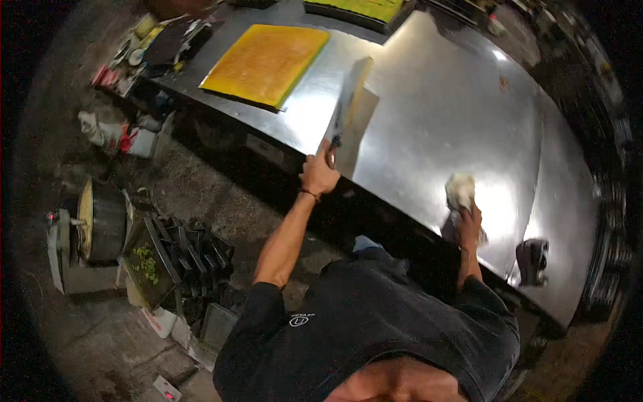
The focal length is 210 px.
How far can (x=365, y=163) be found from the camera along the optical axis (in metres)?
0.603

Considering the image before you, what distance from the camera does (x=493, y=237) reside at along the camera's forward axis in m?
0.505

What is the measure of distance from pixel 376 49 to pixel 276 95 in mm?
441

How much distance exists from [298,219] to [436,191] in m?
0.432

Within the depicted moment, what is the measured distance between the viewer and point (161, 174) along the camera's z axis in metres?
1.479

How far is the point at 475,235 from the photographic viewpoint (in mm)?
493

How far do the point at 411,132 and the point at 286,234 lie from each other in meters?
0.499

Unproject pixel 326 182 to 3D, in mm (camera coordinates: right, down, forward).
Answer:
(1, -41, 464)

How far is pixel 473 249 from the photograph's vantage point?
46.9 centimetres

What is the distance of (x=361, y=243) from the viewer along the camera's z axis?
76.4cm

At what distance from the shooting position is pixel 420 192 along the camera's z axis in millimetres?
583

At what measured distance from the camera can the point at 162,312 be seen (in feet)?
3.455

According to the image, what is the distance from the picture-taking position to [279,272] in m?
0.379

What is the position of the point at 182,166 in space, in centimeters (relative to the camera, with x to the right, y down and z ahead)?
(-126.3, -29.2, 147.4)

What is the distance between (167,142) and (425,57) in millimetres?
2157

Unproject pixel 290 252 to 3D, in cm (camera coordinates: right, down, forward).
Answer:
(-7.2, 10.7, 40.9)

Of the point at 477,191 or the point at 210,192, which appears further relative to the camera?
the point at 210,192

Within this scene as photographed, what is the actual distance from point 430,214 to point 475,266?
216mm

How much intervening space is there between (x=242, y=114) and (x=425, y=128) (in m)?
0.636
